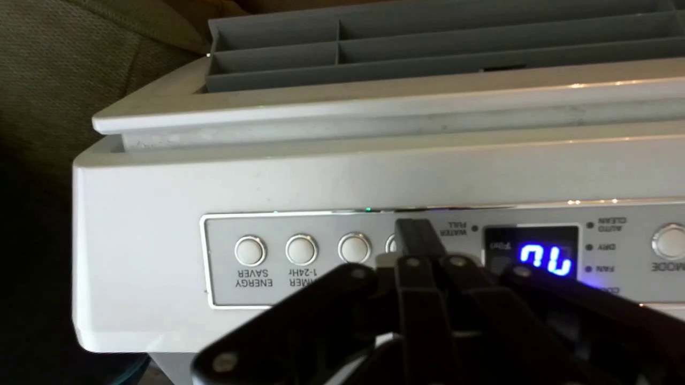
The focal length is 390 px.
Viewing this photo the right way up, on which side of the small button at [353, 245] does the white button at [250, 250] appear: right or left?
left
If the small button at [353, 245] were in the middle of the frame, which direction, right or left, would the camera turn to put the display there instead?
right
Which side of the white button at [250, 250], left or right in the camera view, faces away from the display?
left
